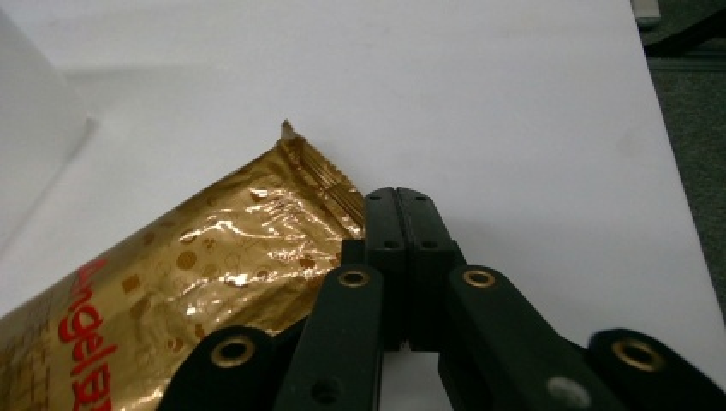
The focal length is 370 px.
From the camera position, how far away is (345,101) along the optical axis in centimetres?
18.0

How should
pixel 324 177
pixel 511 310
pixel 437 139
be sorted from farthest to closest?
pixel 437 139 → pixel 324 177 → pixel 511 310

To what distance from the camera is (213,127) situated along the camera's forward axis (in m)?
0.189

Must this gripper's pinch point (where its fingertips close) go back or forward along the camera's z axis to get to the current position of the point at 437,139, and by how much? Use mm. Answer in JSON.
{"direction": "forward", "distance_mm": 44}

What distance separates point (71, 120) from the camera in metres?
0.199

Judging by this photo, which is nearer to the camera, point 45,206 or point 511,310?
point 511,310

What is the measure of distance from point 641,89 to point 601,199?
5.8 centimetres

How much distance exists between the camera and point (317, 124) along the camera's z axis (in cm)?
17.5

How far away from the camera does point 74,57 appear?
26.7cm

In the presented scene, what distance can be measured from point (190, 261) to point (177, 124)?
10.6cm

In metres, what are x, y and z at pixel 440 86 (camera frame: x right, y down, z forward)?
(0.036, -0.055, 0.173)

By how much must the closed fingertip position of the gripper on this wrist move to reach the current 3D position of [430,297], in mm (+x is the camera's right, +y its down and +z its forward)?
(6, 13, -33)

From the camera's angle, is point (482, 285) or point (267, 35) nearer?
point (482, 285)

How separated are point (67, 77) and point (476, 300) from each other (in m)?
0.306

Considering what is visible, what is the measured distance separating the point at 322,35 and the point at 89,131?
0.144m

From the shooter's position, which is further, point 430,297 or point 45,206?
point 45,206

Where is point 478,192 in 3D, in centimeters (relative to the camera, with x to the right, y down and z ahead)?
(4.3, -0.5, 13.8)

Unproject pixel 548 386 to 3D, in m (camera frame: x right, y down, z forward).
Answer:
(0.024, 0.023, 0.047)

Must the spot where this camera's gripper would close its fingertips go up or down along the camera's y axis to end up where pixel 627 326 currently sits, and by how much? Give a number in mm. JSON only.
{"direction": "down", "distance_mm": 28}

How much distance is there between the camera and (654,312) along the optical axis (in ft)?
0.348

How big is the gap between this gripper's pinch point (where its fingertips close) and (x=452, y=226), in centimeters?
3.1

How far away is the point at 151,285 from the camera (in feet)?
0.385

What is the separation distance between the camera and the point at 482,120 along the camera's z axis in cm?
15.6

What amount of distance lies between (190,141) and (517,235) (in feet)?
0.518

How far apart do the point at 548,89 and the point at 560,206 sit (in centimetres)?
5.8

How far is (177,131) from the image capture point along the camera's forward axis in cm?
19.4

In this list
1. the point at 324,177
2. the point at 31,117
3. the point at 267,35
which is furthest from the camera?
the point at 267,35
